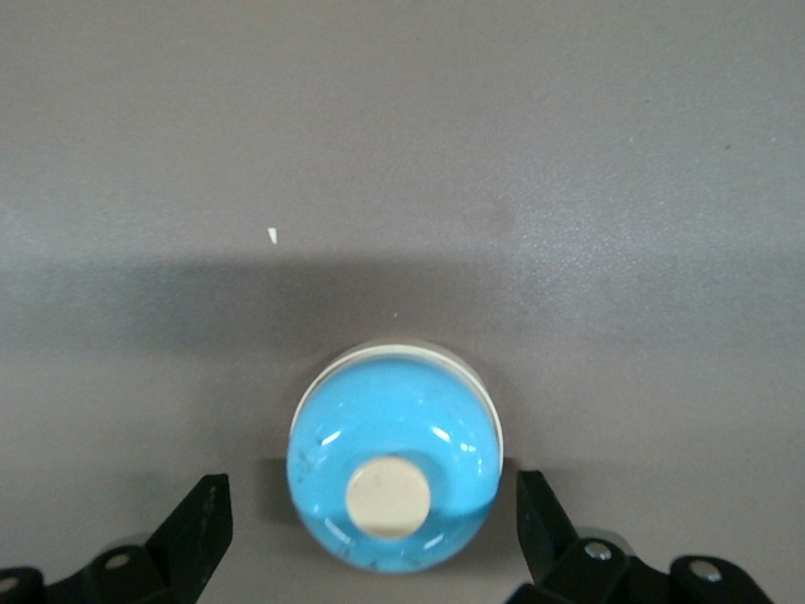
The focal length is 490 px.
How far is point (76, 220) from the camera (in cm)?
15.4
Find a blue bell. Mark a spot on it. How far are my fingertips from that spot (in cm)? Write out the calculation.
Where the fingertips would meet: at (373, 481), depth ≈ 16.4 cm
Blue bell: at (396, 459), depth ≈ 11.1 cm
Forward = object depth - fingertip depth = 11.1 - 16.4 = -5.3 cm
Right of the fingertips ≈ 0.9 cm
Down from the fingertips ≈ -2.4 cm
Distance = √(forward² + right² + down²) = √((-5.3)² + 0.9² + (-2.4)²) = 5.9 cm
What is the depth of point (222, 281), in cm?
15.3
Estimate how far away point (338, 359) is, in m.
0.15
